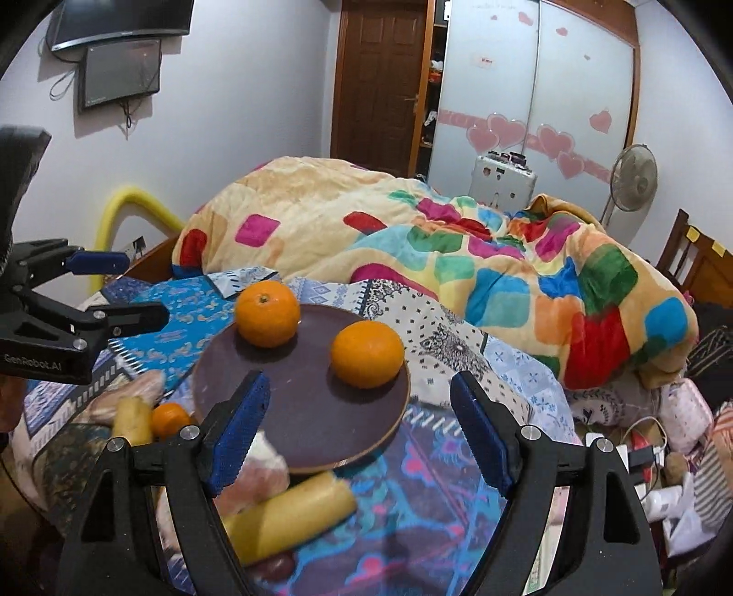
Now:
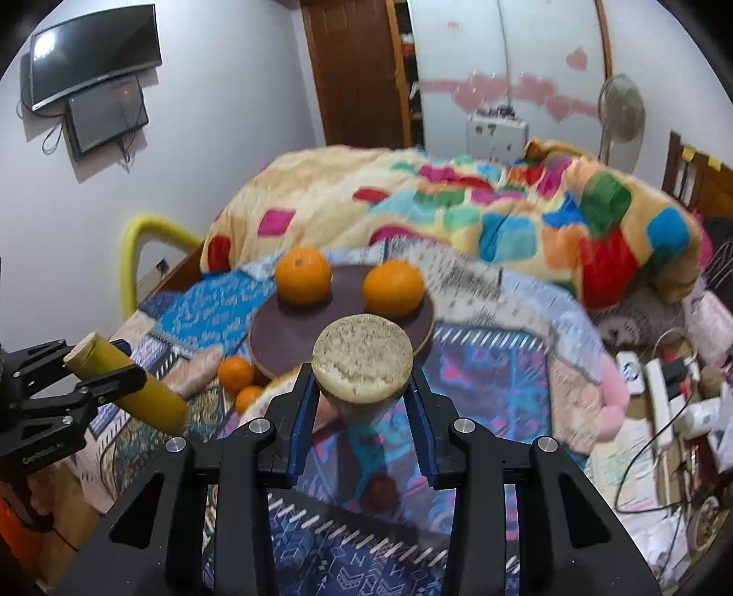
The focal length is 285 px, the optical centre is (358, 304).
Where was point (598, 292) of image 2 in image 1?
[581, 373]
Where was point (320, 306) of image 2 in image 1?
[280, 351]
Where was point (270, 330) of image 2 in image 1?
[220, 370]
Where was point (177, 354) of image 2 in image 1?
[119, 367]
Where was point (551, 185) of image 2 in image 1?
[552, 247]
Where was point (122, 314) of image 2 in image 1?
[89, 285]
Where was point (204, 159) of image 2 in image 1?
[205, 142]
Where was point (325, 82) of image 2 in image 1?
[345, 91]
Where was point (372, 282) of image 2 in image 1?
[344, 346]
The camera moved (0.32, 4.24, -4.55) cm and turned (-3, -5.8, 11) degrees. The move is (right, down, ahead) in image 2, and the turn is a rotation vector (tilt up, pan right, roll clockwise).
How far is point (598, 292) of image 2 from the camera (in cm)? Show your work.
Match in image 1: (581, 373)
Lens distortion: too large to triangulate
Estimated depth ≈ 38.0 cm
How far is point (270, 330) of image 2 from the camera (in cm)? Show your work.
Match in image 1: (220, 370)
Lens distortion: too large to triangulate
Estimated depth ≈ 30.6 cm
